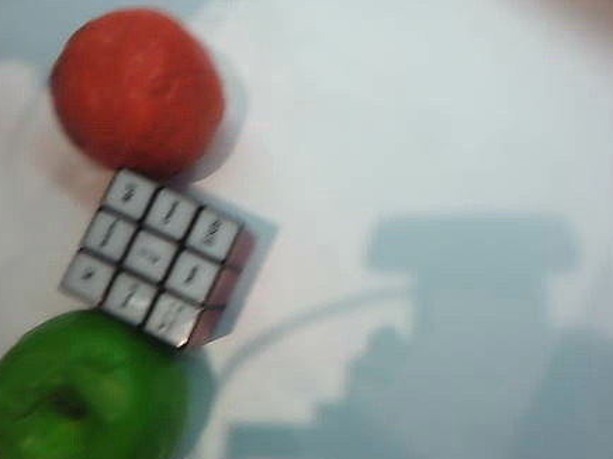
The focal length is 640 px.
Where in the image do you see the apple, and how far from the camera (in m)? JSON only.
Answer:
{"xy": [87, 410], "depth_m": 0.231}

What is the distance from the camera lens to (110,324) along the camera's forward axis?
25.1cm

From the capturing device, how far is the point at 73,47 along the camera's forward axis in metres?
0.25

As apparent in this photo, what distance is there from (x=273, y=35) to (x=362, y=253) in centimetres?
11.6

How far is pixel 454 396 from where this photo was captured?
0.977ft

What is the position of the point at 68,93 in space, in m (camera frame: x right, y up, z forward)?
(-0.095, 0.054, 0.250)

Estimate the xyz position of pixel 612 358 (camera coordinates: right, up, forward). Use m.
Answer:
(0.137, -0.058, 0.299)

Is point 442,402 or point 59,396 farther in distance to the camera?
point 442,402

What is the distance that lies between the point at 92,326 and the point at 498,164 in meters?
0.20

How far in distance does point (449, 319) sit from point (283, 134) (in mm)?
118

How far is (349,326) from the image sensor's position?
30.2 centimetres

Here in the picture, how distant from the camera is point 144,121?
245mm

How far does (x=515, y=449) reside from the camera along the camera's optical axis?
29.5 cm

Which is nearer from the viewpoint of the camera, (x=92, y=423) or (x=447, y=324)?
(x=92, y=423)

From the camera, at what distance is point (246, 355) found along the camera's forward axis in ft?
0.98

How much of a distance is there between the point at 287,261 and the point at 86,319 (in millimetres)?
98

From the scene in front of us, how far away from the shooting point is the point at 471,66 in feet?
1.04
